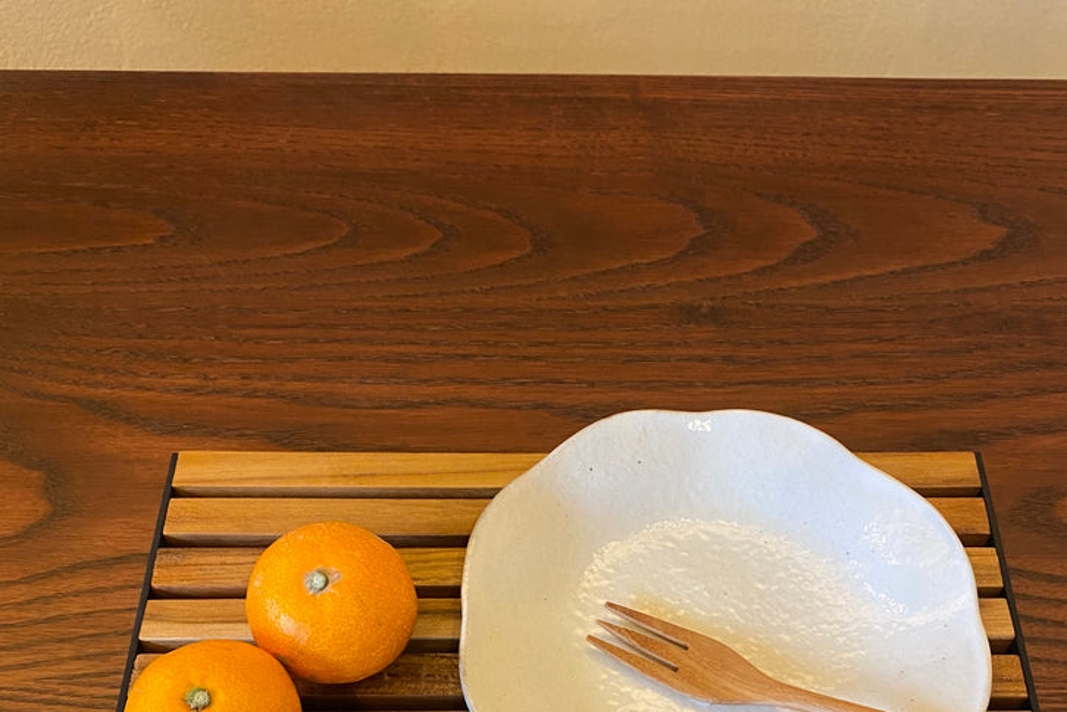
Compute the norm of the vector from the wooden fork @ x=751, y=684 to the fork tine @ x=635, y=661. (in inches)
1.7
Compute the norm of the vector from the surface at x=169, y=346 to the white ceramic plate @ x=744, y=587. (in inches)
10.9
Compute the norm of the vector from the surface at x=954, y=374 to the surface at x=513, y=453. (in inches)
7.8
Tell me: the fork tine @ x=635, y=661 or the surface at x=169, y=346, which is nearer the camera?
fork tine @ x=635, y=661
The surface at x=954, y=374 or the wooden fork, farther from camera?
surface at x=954, y=374
Camera distance of the white ceramic plate? (in inches)
25.4
Please compare the surface at x=513, y=453 and the surface at x=728, y=674 and say which is nearer to the camera.
surface at x=728, y=674
